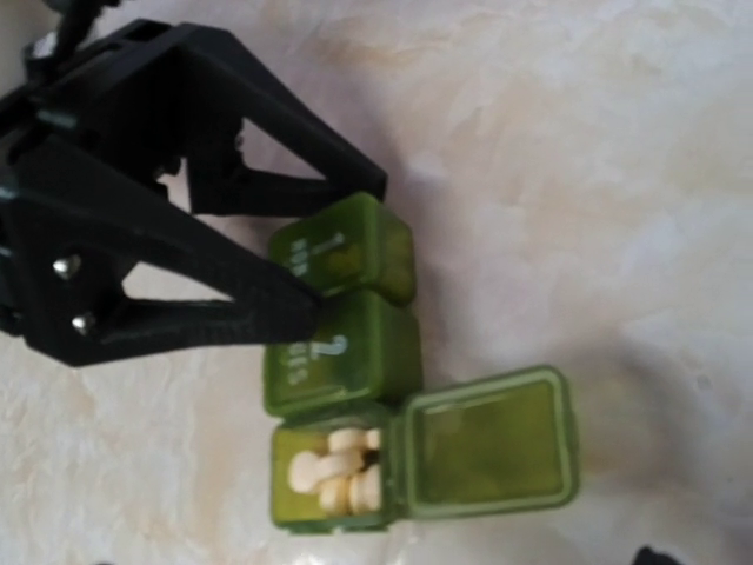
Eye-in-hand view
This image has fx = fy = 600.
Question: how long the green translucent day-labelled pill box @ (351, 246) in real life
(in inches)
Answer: 1.7 in

